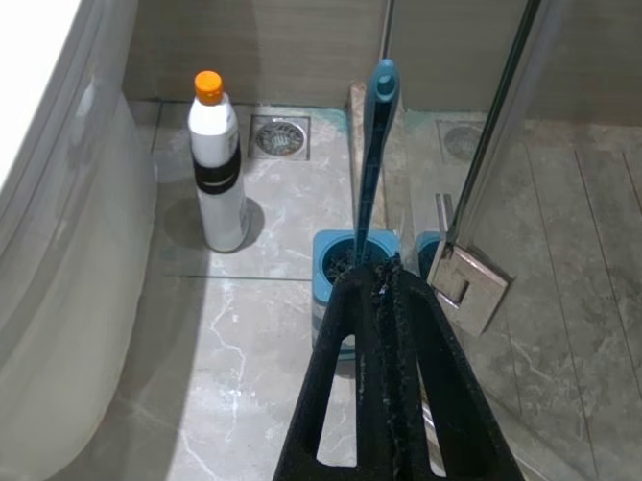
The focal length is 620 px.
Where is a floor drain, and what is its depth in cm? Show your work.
Pixel: (280, 134)
Endpoints: (254, 138), (303, 138)
Size in pixels = 303 - 254 = 49 px
Physical size ≈ 7.6 cm
Depth = focal length × physical size / size in pixels = 620 × 7.6 / 49 = 96.2 cm
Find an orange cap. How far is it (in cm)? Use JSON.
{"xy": [212, 89], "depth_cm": 65.7}
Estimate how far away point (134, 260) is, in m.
0.80
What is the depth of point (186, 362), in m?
0.77
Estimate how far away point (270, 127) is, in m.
0.97
